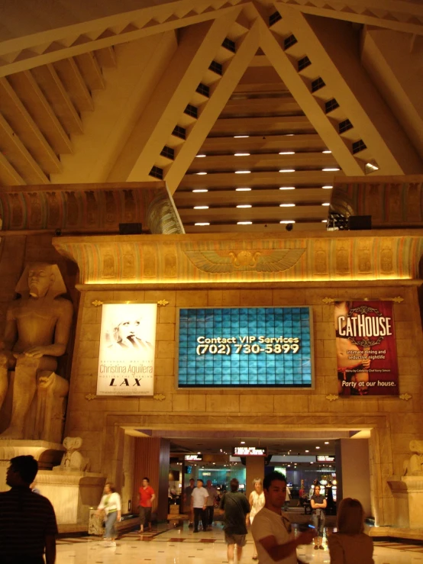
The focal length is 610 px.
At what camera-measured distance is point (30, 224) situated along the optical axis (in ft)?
47.5

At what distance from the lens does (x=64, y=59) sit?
15867mm

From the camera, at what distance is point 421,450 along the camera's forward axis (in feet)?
35.6

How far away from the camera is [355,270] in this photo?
1257 cm

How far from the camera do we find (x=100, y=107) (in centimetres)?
1855

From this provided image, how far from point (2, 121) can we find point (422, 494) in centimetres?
1228

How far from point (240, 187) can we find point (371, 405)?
1970 cm

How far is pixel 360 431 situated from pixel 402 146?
10167 millimetres

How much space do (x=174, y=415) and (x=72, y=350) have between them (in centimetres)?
276

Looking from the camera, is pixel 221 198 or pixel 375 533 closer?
pixel 375 533

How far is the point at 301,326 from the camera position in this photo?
40.0 feet

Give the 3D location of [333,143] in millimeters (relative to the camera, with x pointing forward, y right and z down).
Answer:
(20703, 4166, -4728)

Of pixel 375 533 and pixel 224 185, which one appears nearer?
pixel 375 533

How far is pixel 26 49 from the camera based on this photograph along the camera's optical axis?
1127 centimetres

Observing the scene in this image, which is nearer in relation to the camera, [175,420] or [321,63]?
[175,420]

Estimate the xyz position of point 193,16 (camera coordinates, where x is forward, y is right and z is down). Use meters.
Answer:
(15.91, -0.47, -6.98)

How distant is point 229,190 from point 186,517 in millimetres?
16925

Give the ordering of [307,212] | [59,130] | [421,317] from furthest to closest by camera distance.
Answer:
[307,212], [59,130], [421,317]

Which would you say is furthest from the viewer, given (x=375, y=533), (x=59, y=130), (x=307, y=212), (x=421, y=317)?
(x=307, y=212)

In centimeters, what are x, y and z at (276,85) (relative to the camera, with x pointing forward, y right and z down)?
(2814, 300, -912)

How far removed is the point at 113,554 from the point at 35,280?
6.15m

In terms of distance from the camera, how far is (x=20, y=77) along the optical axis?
14602mm

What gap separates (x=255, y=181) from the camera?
2941 cm
